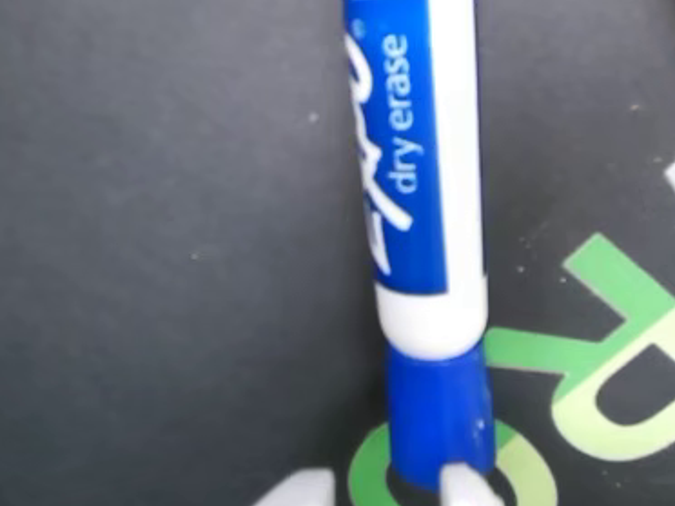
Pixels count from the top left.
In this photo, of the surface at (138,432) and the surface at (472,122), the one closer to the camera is the surface at (472,122).
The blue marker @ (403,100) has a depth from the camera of 0.08 m.
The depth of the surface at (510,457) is 0.12 m.
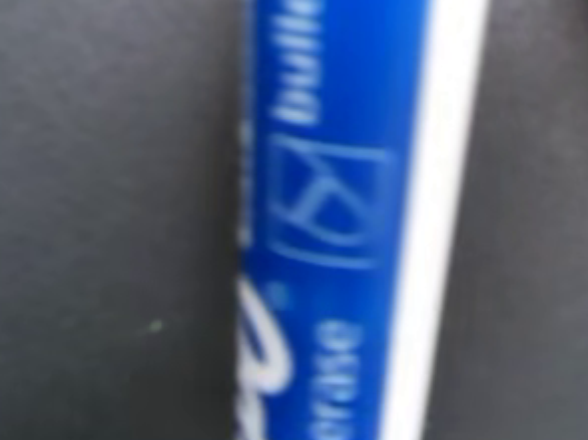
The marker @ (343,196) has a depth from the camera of 0.05 m.
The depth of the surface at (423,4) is 0.04 m.
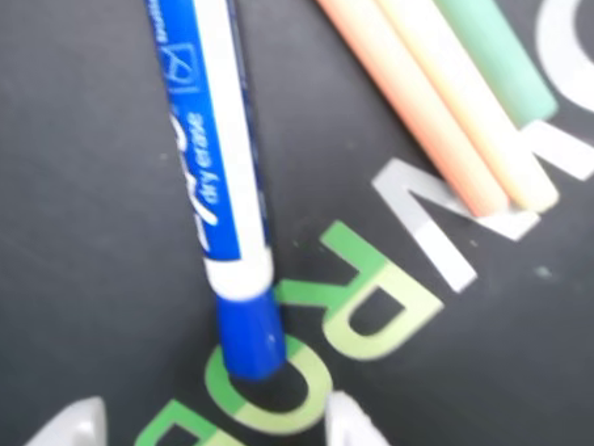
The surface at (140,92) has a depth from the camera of 0.11 m.
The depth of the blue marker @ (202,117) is 0.10 m.
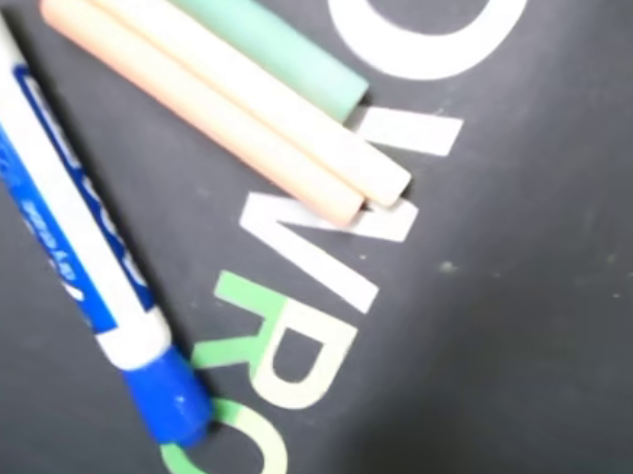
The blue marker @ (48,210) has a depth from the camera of 0.11 m.
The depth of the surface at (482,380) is 0.13 m.
